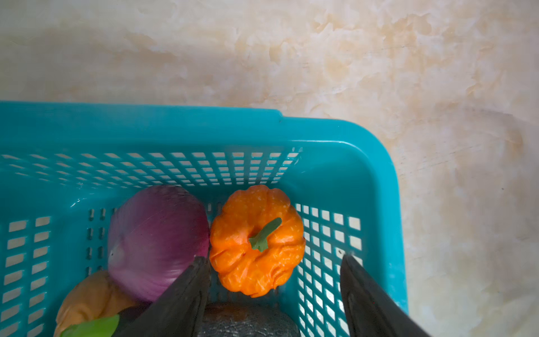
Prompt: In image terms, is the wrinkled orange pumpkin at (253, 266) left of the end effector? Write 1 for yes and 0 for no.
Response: 1

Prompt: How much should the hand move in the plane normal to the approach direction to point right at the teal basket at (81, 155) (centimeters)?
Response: Left: 9.4cm, up: 4.8cm.

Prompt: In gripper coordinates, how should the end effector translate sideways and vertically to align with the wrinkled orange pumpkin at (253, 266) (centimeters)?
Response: Left: 1.2cm, down: 3.3cm.

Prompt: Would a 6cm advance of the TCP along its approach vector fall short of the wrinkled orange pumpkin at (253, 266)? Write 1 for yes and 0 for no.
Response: 0

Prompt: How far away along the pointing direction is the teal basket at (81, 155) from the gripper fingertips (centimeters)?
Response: Approx. 2.4cm.

